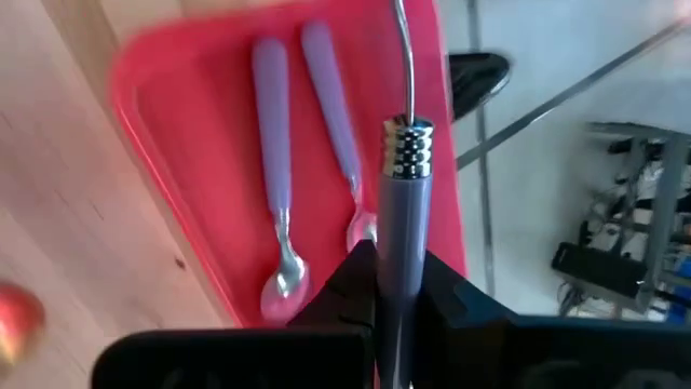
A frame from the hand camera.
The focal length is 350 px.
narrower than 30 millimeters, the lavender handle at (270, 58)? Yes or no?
yes

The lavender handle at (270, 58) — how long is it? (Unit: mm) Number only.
89

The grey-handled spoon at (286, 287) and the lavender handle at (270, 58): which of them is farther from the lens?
grey-handled spoon

